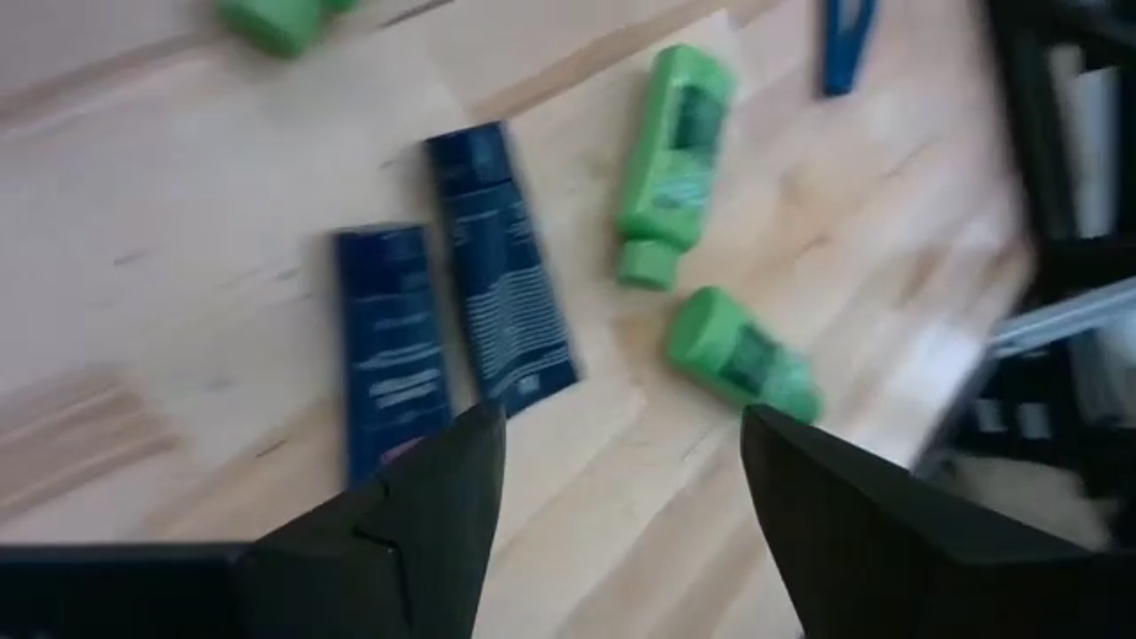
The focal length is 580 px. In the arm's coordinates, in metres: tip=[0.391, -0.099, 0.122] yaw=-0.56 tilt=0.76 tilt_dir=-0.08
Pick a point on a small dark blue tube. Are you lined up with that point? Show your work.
Small dark blue tube: pixel (396, 402)
Going straight down, the gripper lands at: (422, 382)
Gap right in the picture ~ -0.007 m
Gap up in the picture ~ -0.006 m
Picture right, in the arm's axes = (cos(yaw), sin(yaw)) = (cos(-0.56), sin(-0.56)) = (0.847, -0.531)
Picture up, in the arm's axes = (-sin(yaw), cos(yaw)) = (0.531, 0.847)
Move = gap right * picture right + gap up * picture up = -0.007 * (0.847, -0.531) + (-0.006) * (0.531, 0.847) = (-0.009, -0.001) m
Target = tip + move = (0.391, -0.099) + (-0.009, -0.001) = (0.382, -0.100) m
Distance to move = sqrt((-0.009)**2 + (-0.001)**2) = 0.009 m
Lined up (within 0.02 m)? 0.009 < 0.02, so yes
